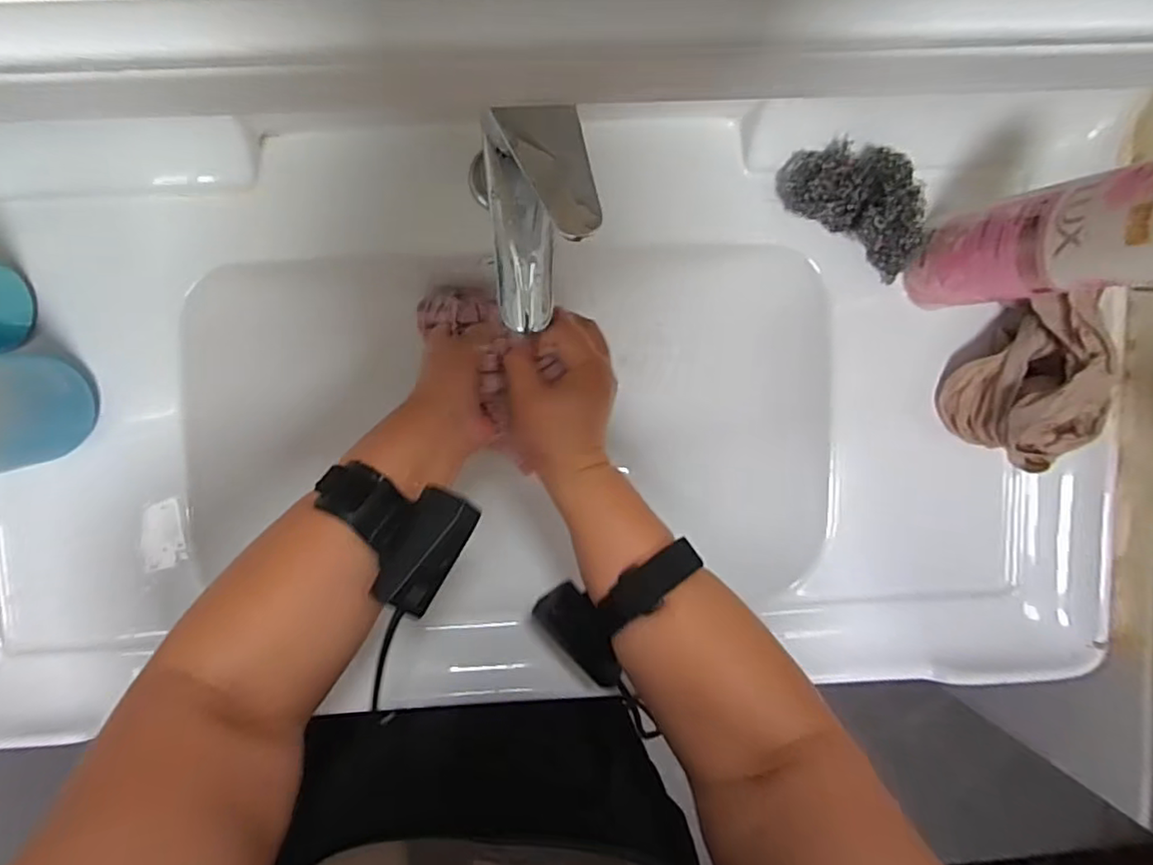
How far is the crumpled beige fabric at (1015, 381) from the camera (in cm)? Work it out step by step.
Edges: (1039, 295), (1039, 473)
Real size ≈ 12.9 cm
Size in the image = 473 - 295 = 178 px
Focal length ≈ 620 px
Depth = focal length * real size / size in the image = 620 * 12.9 / 178 = 44.9 cm
